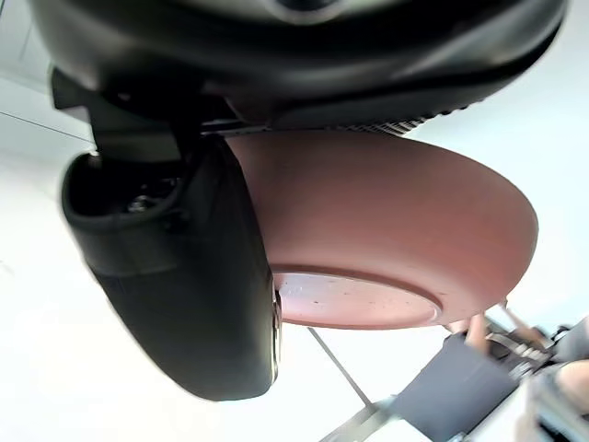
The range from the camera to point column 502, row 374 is 32.8 inches.
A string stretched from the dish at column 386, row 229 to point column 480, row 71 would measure 1.9 inches.
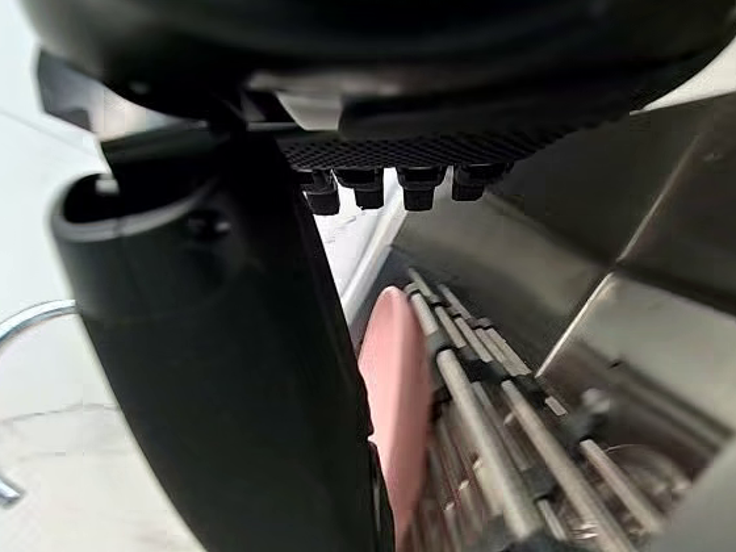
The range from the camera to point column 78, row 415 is 20.4 inches.
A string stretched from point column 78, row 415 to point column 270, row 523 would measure 23.3 inches.
